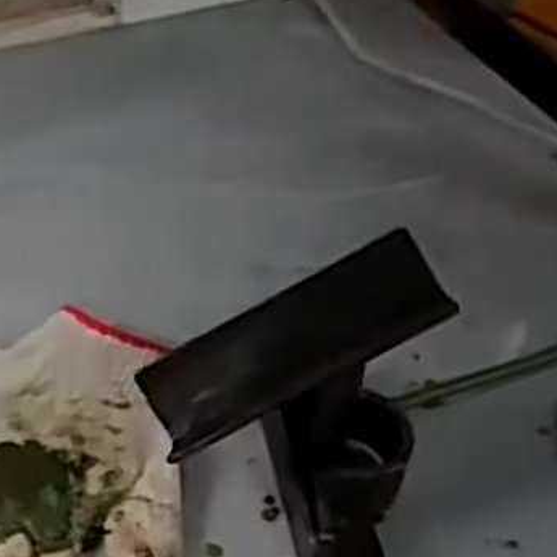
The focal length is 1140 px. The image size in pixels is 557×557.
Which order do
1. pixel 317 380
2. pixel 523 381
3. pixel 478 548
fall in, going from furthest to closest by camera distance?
pixel 523 381, pixel 478 548, pixel 317 380

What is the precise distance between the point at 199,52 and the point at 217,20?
0.253 ft

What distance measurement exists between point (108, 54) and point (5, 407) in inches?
13.73

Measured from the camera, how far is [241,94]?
77.9 cm

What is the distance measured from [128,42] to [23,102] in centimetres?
11.4

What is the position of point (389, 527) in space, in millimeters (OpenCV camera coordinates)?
(53, 117, 532)

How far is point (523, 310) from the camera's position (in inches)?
26.18

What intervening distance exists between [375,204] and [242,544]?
0.269 meters

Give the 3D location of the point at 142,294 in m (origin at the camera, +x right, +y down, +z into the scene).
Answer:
(-0.076, 0.009, 0.643)

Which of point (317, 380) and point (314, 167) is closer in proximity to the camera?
point (317, 380)

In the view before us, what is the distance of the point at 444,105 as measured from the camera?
79.5 cm

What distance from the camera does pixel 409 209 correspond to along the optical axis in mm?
714

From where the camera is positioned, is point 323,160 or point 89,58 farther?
point 89,58

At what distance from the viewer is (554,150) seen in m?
0.776

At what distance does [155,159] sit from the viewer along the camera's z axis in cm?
72.3

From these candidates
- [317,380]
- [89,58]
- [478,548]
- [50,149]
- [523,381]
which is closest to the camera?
[317,380]

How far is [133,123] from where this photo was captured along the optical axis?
74.7cm

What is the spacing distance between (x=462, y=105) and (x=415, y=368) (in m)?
0.247

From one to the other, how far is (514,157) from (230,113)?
0.186m

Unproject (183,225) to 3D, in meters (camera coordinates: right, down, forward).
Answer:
(-0.057, -0.031, 0.685)

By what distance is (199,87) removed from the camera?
78.3 centimetres

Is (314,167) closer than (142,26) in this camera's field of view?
Yes

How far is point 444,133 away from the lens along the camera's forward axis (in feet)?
2.512
